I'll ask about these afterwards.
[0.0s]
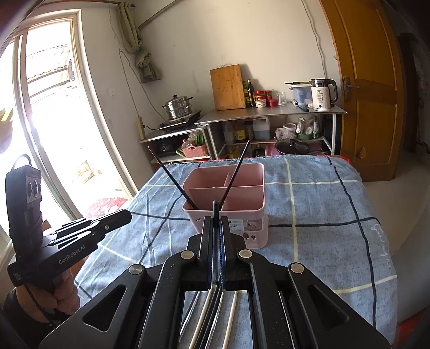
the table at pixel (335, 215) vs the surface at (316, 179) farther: surface at (316, 179)
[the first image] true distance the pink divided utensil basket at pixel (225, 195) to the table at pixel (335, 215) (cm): 26.6
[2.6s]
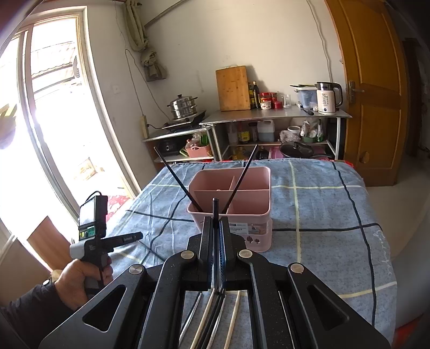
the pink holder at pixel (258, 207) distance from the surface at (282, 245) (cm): 10.3
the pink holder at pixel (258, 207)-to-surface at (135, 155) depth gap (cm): 118.4
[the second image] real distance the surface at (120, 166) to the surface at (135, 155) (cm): 19.4
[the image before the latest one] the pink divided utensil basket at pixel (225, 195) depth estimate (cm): 28.2
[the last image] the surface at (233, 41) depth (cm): 115.9
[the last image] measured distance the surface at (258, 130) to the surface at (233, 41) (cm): 93.3
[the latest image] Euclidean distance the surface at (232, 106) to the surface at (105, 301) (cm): 165.3
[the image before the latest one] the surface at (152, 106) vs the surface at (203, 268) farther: surface at (152, 106)
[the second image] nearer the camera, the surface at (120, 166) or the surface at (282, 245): surface at (282, 245)
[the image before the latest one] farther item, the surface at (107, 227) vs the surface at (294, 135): surface at (294, 135)
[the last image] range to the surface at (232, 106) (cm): 148.8
